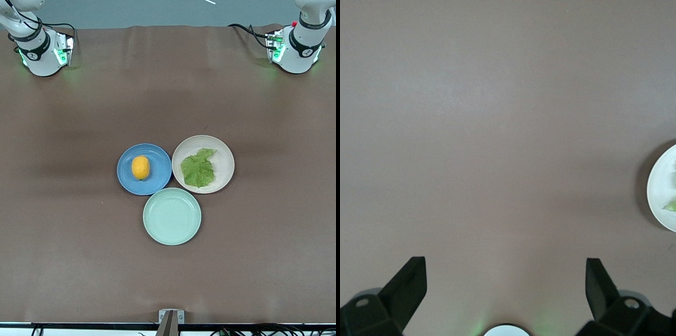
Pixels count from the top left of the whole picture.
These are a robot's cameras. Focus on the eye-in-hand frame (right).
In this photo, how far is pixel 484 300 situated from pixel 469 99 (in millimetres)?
505

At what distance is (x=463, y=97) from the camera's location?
24.38 inches

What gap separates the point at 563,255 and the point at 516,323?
0.23 metres

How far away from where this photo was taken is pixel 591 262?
142 millimetres

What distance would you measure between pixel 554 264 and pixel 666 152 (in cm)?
37.0

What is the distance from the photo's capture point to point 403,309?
127 mm

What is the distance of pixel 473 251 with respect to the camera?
68.2 cm

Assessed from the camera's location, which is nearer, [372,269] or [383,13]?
[383,13]

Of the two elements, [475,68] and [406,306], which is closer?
[406,306]

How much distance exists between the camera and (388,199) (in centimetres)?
67.8

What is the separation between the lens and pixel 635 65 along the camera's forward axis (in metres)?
0.57

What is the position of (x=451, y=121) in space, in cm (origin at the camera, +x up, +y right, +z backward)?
(10.7, -13.0, -63.1)

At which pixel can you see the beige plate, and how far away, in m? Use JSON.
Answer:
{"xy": [667, 203], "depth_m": 0.609}

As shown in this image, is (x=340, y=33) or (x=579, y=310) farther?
(x=579, y=310)

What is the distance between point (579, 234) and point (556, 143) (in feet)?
0.75

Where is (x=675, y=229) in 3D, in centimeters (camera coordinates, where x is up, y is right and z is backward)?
(-14.1, 38.7, -60.0)

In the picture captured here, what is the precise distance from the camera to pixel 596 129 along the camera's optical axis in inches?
23.78

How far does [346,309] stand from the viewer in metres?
0.11
